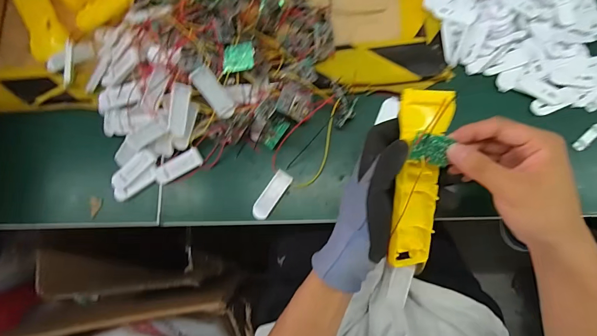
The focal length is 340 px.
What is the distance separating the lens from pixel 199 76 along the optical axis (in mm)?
344

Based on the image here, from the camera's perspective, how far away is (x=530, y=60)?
37.3cm

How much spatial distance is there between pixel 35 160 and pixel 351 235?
0.424 metres

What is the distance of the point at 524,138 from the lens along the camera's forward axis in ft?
0.906

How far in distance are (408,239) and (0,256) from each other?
3.967 ft

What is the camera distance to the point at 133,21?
1.240ft

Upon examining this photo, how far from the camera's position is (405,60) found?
15.09 inches

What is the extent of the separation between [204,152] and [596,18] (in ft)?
1.549

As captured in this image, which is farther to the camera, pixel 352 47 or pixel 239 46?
pixel 352 47

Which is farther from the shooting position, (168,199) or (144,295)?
(144,295)

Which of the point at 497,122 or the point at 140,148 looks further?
the point at 140,148

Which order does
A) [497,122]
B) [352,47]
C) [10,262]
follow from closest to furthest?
[497,122], [352,47], [10,262]

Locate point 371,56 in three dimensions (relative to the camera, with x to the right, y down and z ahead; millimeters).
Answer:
(85, -129, 389)

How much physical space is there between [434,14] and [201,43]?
0.857 feet

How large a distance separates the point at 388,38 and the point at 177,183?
30.4 centimetres

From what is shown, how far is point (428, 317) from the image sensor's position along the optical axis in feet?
1.345

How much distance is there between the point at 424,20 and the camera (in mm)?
388

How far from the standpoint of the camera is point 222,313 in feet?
1.904

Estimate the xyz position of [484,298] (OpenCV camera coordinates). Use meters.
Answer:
(0.262, 0.184, 0.472)

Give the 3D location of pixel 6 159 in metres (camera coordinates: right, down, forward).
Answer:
(-0.367, -0.011, 0.421)

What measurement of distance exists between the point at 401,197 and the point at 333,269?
88 millimetres

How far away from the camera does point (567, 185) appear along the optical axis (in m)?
0.270

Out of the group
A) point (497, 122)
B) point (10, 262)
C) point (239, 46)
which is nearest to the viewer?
point (497, 122)
